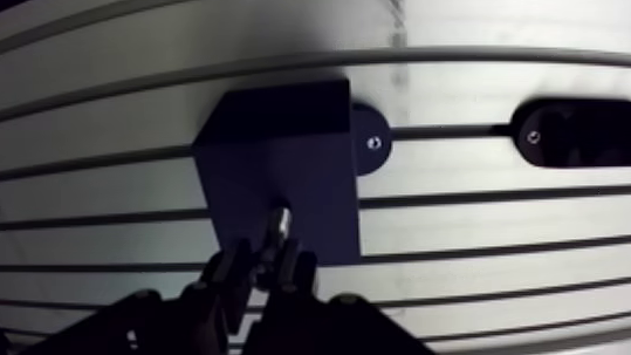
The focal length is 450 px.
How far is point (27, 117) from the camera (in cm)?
25.6
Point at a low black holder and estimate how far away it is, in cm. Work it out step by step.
Location: (289, 141)
Opposite edges: (193, 145), (355, 177)
Span in the image = √((355 - 193)² + (177 - 145)²) = 165 px
True span ≈ 7.6 cm
Depth = focal length · true span / span in the image = 450 · 7.6 / 165 = 20.7 cm
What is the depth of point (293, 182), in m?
0.208
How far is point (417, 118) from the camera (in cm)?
26.3
